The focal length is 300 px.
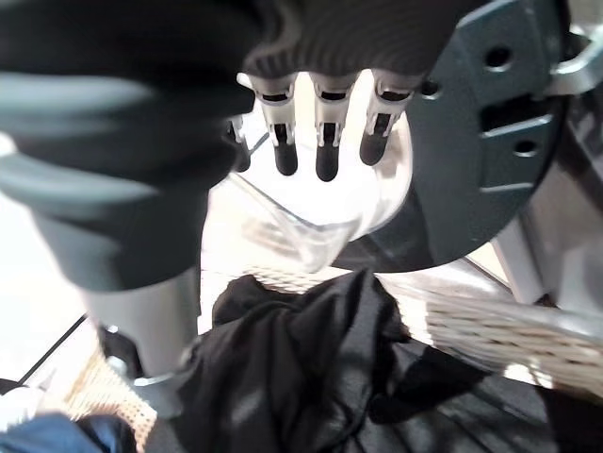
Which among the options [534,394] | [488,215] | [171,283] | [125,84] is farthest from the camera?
[488,215]

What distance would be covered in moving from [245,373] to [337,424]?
5.8cm

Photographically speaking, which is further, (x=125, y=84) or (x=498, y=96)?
(x=498, y=96)

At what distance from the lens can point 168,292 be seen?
2.62 inches

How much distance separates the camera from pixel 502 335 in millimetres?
158

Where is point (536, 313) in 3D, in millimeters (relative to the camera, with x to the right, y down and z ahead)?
(127, 37, 152)

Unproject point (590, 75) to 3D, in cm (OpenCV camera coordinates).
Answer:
(15.5, -8.4, 14.8)

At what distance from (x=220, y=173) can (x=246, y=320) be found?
156 mm

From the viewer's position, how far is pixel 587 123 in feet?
0.591

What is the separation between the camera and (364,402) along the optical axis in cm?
15.8

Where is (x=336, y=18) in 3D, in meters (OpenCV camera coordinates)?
(0.010, -0.046, 0.061)

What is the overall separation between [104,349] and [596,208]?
292 mm

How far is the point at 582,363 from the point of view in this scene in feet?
0.455

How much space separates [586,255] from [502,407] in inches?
6.76

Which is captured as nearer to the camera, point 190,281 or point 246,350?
point 190,281

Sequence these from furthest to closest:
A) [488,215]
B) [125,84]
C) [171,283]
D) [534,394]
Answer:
[488,215] > [534,394] > [171,283] > [125,84]

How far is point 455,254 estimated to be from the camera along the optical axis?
0.950 ft

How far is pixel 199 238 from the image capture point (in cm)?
6.8

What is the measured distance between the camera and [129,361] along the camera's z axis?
7.3 centimetres

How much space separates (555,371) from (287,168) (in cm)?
17.0

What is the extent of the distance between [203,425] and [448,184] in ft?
0.769

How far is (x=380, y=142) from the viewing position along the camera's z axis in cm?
14.1
